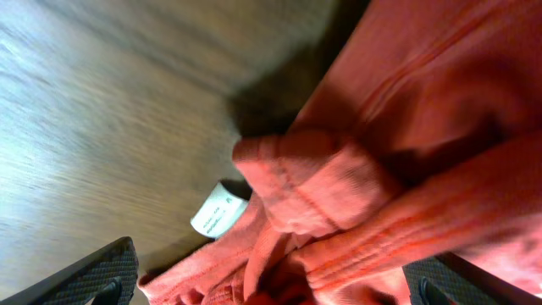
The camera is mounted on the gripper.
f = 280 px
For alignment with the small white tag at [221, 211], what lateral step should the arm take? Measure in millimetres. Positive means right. -21
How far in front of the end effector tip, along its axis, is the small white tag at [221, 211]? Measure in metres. 0.024
